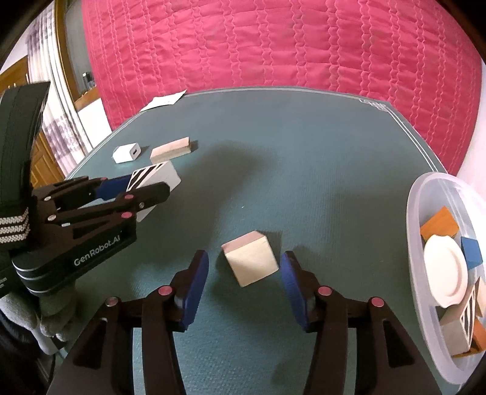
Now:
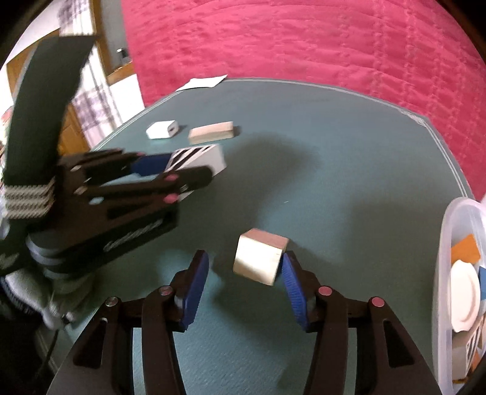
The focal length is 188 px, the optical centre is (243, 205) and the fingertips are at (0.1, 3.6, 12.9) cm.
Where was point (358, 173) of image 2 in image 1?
[319, 167]
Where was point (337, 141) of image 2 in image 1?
[296, 140]
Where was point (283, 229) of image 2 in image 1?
[244, 230]
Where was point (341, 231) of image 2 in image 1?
[305, 224]
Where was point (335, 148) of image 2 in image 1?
[294, 147]
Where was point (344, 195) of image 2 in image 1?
[307, 190]
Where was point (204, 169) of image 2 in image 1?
[161, 185]
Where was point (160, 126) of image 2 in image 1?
[123, 150]
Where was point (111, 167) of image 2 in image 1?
[79, 193]
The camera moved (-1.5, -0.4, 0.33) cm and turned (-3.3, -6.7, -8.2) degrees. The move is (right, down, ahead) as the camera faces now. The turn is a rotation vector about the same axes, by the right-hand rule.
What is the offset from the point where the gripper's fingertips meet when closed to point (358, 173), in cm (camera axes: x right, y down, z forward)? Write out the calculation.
Same point in image 1: (319, 167)
Lens distortion: too large to triangulate
Estimated depth ≈ 17.5 cm
Right of the camera ≈ 12.4 cm
Down from the camera ≈ -3.5 cm
Offset = (right, down, depth) - fingertips = (12.4, -3.5, 17.5) - (0.1, 3.6, 12.9) = (12.3, -7.1, 4.6) cm
Between the fingers? no
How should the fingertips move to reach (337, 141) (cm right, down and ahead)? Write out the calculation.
Same point in image 1: (296, 140)
Lens distortion: too large to triangulate
Estimated depth ≈ 21.7 cm
Right of the camera ≈ 12.5 cm
Down from the camera ≈ -8.5 cm
Offset = (right, down, depth) - fingertips = (12.5, -8.5, 21.7) - (0.1, 3.6, 12.9) = (12.4, -12.1, 8.8) cm
Between the fingers? no
